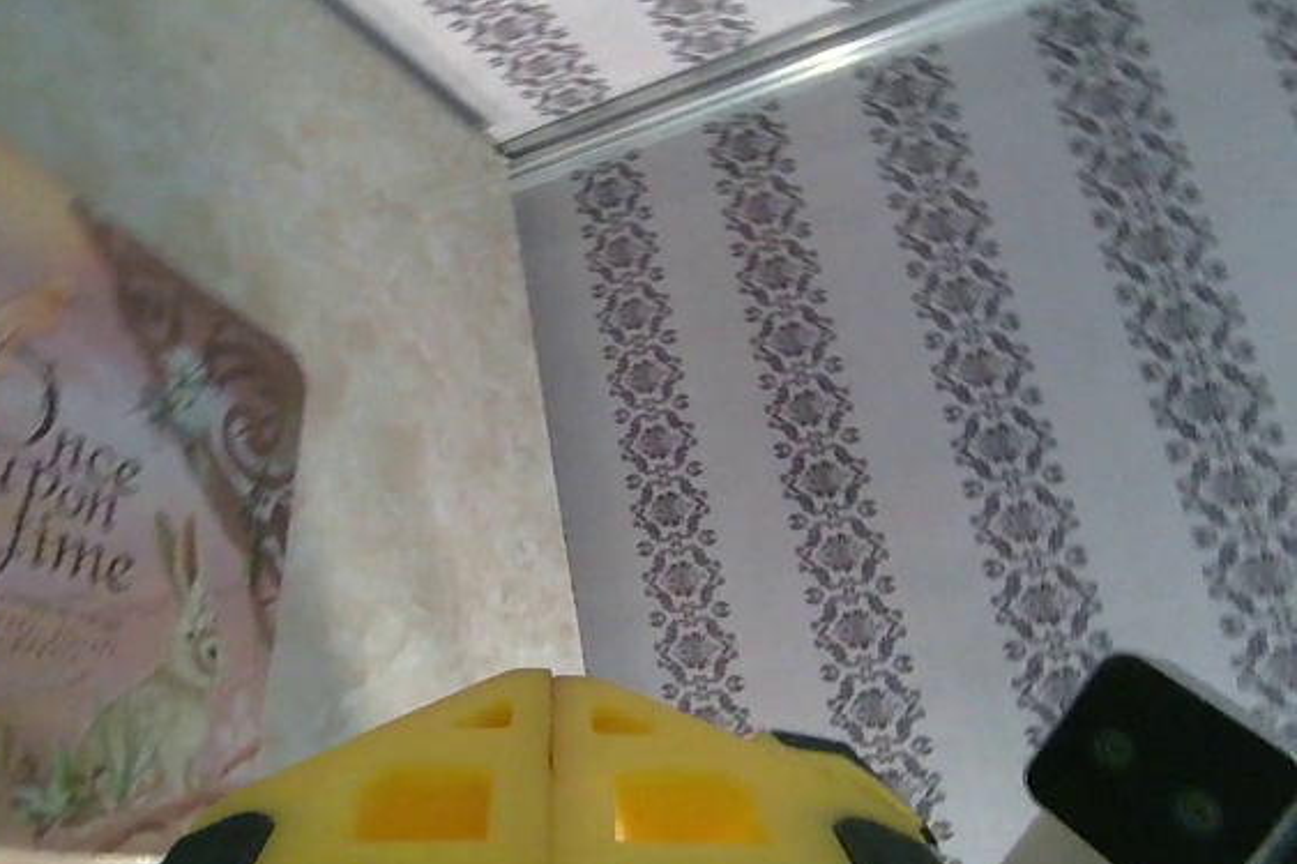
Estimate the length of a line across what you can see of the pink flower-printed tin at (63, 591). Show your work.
Actual size ≈ 18.1 cm
Opposite edges: (63, 190), (63, 849)
Apparent size = 849 - 190 = 659 px
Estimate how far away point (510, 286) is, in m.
0.768
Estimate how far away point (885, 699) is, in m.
0.688
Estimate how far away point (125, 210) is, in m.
0.402
